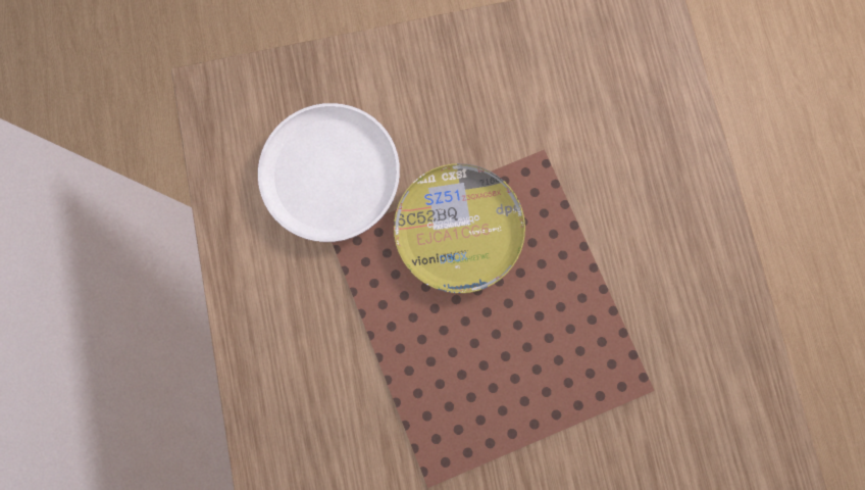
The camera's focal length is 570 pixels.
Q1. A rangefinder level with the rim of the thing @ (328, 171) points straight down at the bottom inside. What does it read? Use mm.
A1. 11

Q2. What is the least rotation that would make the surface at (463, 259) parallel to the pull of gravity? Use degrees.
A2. 90

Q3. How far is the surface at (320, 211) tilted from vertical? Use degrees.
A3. 90

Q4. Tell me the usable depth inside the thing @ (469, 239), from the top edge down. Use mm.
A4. 11

